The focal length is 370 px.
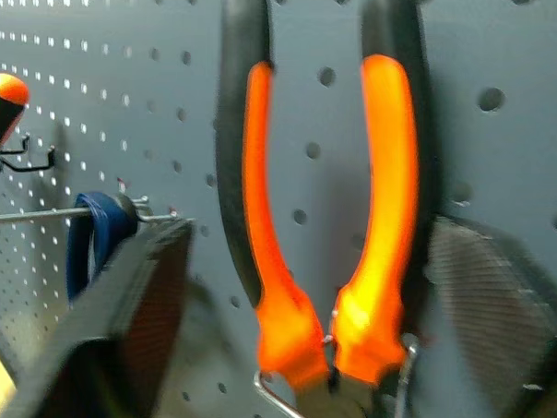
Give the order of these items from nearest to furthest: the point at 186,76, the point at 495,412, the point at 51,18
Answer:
the point at 495,412
the point at 186,76
the point at 51,18

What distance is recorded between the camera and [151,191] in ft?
0.636

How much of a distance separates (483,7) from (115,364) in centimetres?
11.8

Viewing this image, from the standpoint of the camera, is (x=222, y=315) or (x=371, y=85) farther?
(x=222, y=315)

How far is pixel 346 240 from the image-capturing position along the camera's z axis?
0.129 metres

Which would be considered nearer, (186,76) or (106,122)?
(186,76)

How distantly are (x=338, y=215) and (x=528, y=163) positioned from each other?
58 mm

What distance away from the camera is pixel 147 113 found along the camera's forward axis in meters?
0.187

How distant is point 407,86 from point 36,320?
1.258 feet

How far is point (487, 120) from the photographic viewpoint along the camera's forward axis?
0.098 m

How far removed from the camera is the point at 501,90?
95mm

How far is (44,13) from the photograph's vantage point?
9.40 inches

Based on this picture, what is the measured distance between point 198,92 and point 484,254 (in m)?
0.132

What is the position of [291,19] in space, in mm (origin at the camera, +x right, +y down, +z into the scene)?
(5, -68, 128)

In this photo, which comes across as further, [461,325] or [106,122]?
[106,122]

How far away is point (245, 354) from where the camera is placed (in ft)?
0.565

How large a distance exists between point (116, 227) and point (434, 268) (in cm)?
12.2

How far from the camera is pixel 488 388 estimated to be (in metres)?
0.074

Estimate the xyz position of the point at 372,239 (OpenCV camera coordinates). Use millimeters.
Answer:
(25, 8, 99)

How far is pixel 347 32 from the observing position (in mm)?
117

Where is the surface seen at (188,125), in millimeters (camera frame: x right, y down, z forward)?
(-42, -39, 169)

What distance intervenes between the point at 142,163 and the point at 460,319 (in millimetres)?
169

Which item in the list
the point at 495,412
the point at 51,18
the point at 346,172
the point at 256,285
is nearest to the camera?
the point at 495,412
